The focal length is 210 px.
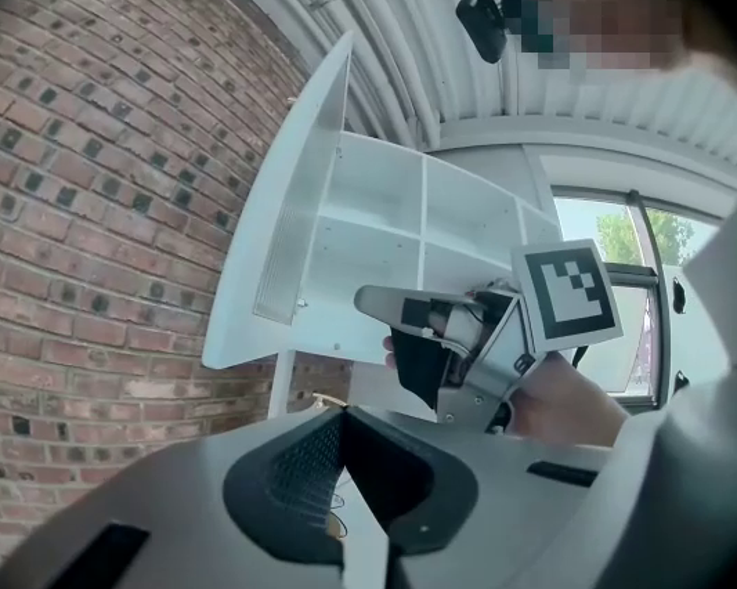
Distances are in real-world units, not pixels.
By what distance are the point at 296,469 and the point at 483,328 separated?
126 mm

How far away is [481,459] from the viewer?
0.054 m

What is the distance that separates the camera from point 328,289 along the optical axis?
683 mm

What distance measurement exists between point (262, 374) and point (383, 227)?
601 millimetres

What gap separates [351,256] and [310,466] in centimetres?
63.9

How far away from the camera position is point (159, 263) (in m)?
0.344

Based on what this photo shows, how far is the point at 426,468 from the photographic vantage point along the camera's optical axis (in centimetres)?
5.5

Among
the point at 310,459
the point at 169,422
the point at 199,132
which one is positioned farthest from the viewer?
the point at 199,132

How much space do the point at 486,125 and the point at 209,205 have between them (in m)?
1.739

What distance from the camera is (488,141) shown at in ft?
3.899

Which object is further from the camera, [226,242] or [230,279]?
[226,242]

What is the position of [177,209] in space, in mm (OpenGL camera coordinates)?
(-456, 213, -370)

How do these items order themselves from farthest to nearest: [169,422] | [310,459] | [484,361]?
[169,422] > [484,361] > [310,459]

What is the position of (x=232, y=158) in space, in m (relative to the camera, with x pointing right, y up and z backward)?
(-0.394, 0.413, -0.486)

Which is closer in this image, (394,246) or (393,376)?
(394,246)

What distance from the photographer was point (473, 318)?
5.04 inches

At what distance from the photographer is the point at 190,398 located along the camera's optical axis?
0.397 metres

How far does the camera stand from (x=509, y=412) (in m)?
0.116

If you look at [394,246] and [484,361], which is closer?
[484,361]

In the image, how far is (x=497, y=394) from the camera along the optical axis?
0.346 ft

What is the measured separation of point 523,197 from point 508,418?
145.5cm

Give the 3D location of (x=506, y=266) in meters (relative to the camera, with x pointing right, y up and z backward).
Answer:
(0.433, 0.090, -0.595)

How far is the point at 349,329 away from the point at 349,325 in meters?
0.014
